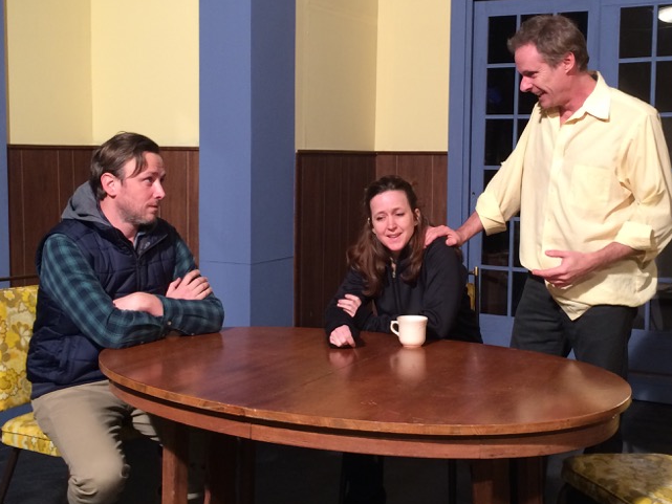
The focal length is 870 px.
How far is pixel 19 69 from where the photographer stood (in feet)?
14.1

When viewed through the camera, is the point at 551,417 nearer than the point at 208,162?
Yes

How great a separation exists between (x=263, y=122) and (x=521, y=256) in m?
1.75

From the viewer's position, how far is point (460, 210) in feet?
16.9

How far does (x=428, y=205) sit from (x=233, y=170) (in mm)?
1524

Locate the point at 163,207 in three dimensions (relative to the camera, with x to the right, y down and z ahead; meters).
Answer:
(-0.93, -0.24, 4.71)

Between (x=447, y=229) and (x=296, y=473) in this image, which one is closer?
(x=447, y=229)

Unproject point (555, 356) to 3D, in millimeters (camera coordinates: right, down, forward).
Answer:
(596, 285, 2361)

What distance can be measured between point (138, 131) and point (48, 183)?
1.81 ft

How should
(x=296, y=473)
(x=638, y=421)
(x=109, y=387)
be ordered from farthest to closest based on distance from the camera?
(x=638, y=421) > (x=296, y=473) > (x=109, y=387)

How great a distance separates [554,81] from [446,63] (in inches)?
104

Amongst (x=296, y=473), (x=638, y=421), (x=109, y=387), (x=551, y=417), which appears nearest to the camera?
(x=551, y=417)

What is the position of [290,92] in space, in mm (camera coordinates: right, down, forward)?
(-227, -803, 4390)

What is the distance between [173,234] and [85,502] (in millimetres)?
912

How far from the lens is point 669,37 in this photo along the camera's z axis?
459cm

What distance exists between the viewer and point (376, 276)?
111 inches

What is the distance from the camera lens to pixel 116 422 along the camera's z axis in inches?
104

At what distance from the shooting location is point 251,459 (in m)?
2.54

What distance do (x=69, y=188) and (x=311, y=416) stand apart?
10.3ft

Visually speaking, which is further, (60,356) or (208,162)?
(208,162)

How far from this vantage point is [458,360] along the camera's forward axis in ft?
7.54

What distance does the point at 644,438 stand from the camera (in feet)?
13.5

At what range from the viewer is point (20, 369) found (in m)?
2.97
